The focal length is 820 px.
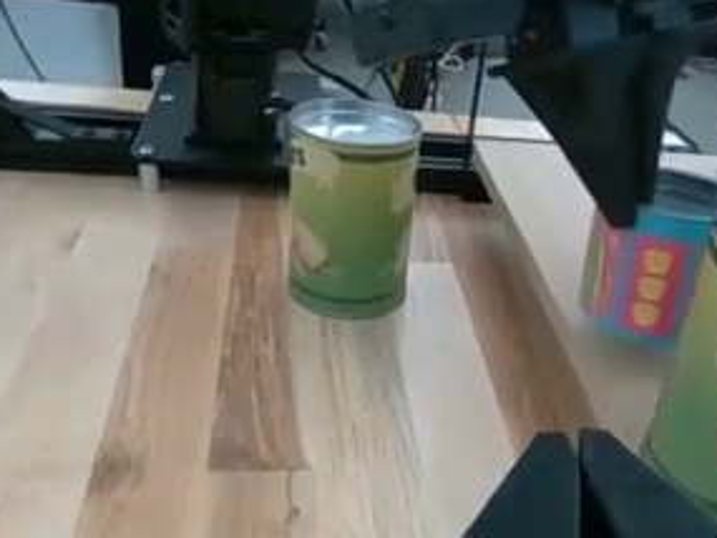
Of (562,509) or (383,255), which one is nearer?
(562,509)

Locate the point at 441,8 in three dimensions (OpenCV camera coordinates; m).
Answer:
(0.026, -0.079, 0.255)

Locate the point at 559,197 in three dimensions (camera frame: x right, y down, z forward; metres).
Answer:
(0.126, -0.045, 0.502)

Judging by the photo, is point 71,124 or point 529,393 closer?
point 529,393

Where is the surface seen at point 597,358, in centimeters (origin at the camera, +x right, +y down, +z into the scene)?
(10.6, 3.9, 35.1)

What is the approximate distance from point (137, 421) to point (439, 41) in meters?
0.21

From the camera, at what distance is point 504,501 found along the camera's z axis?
0.08m

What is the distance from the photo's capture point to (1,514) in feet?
1.04

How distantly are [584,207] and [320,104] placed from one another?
17.0 centimetres

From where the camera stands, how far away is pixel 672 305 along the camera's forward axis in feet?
1.08

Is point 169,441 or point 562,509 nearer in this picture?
point 562,509

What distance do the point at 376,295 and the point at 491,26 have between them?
0.687 ft

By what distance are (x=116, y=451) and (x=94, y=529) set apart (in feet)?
0.14

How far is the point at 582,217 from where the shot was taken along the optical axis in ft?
1.57

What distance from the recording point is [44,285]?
462 mm

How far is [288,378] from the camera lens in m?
0.40

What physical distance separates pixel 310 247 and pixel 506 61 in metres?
0.17

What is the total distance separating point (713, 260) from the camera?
24.3 cm

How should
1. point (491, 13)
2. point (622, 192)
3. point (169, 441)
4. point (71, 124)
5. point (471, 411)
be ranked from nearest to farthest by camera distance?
point (491, 13) < point (622, 192) < point (169, 441) < point (471, 411) < point (71, 124)

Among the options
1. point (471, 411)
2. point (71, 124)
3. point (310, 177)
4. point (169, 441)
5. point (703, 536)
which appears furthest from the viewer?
point (71, 124)

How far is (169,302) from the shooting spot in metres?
0.46

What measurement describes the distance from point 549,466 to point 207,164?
1.648 ft

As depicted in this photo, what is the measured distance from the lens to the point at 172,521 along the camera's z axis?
0.32m
